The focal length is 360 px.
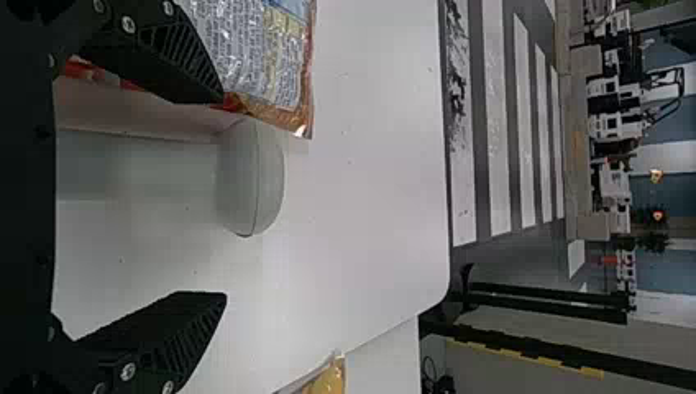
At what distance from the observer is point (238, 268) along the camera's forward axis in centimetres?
25.5

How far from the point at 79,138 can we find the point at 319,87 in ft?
0.64

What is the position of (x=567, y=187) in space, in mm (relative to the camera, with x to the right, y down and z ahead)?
(3373, -118, 5598)

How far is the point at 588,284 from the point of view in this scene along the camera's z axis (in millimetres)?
7341

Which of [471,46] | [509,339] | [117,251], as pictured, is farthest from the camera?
[471,46]

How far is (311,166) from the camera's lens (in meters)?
0.31

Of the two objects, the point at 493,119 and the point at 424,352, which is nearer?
the point at 424,352

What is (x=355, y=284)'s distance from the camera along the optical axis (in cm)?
35.4

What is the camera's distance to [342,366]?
31.8 centimetres

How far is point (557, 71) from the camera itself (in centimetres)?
541.9

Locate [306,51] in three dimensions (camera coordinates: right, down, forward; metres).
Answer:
(-0.034, -0.104, 0.256)

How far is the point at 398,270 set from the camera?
0.41 metres

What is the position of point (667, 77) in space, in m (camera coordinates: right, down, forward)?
(7.860, -2.948, 8.867)

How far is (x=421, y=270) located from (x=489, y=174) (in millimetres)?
2656

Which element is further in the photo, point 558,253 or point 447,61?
point 558,253

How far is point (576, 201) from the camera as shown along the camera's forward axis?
580.9cm

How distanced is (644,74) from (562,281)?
6.07 meters

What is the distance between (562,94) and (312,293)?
648.0cm

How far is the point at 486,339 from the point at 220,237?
125.8 centimetres

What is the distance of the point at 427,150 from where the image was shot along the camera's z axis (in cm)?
47.9

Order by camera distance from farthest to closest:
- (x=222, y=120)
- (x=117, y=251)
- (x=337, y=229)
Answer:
(x=337, y=229)
(x=222, y=120)
(x=117, y=251)

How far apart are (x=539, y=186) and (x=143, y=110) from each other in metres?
4.67
